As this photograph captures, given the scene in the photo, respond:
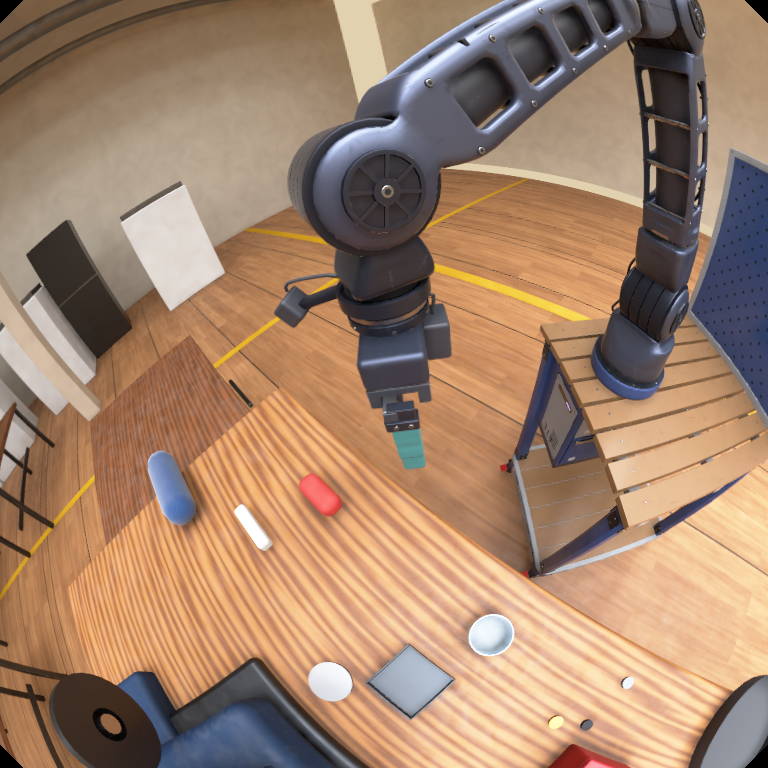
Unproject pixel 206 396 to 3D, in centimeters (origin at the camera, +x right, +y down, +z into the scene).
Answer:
(-64.3, 4.5, 102.8)

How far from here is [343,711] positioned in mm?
333

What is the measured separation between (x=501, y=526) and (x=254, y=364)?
6.417ft

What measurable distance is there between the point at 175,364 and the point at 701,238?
6270 mm

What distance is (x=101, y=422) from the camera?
1.072 metres

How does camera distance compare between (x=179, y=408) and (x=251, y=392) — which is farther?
(x=251, y=392)

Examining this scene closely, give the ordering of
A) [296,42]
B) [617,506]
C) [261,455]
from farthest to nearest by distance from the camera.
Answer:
[296,42] > [261,455] > [617,506]

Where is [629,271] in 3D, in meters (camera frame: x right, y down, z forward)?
(0.508, -0.233, 0.491)

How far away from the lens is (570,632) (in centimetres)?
36.0

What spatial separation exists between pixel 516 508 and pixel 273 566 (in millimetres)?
1089

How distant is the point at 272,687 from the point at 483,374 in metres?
1.738

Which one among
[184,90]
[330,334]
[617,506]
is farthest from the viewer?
[184,90]

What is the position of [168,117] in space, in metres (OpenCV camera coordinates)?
(-3.454, -4.272, 2.944)

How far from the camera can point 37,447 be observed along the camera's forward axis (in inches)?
87.40

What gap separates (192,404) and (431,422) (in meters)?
1.143

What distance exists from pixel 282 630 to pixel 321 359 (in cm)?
181.1

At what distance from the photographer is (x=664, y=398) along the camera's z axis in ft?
1.791

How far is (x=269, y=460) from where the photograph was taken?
72.0 cm

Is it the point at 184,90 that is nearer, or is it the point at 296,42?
the point at 184,90

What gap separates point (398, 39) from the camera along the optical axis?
13.937ft

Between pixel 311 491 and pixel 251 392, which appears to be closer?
pixel 311 491

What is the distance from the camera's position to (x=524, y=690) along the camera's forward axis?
31.1 centimetres

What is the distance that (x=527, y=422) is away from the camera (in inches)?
41.36
